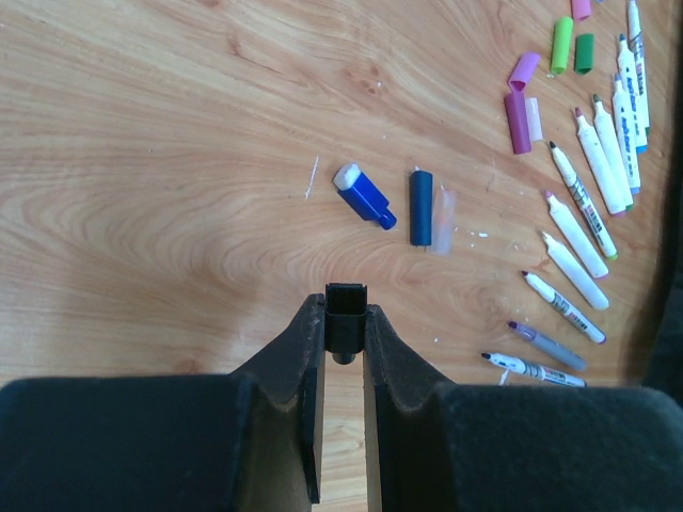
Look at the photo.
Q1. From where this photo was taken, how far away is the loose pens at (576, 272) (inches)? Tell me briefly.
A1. About 13.0 in from the camera.

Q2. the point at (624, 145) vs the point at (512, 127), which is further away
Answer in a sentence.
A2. It's the point at (624, 145).

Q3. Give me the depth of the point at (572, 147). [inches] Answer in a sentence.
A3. It's 13.5 in away.

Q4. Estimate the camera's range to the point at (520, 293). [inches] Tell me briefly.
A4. Roughly 11.9 in.

